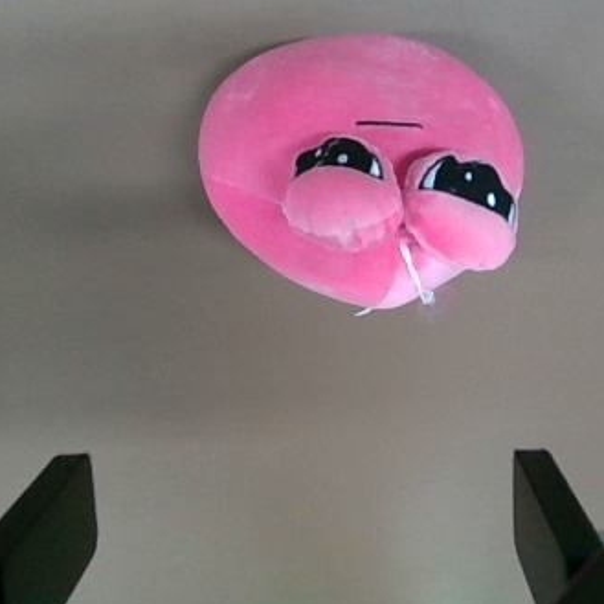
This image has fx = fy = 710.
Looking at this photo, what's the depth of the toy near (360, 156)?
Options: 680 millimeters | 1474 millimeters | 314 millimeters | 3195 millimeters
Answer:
314 millimeters
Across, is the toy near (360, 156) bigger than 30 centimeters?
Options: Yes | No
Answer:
No
